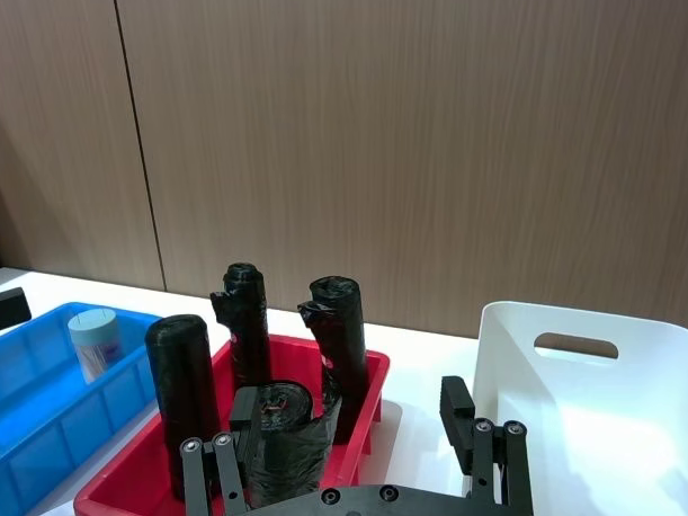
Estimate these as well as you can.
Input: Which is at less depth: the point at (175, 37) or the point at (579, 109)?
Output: The point at (579, 109)
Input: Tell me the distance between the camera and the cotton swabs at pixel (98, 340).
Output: 48.5 centimeters
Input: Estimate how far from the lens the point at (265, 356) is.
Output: 45.7 centimeters
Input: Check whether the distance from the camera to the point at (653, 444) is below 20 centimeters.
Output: No
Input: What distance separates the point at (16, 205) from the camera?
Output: 78.0 centimeters
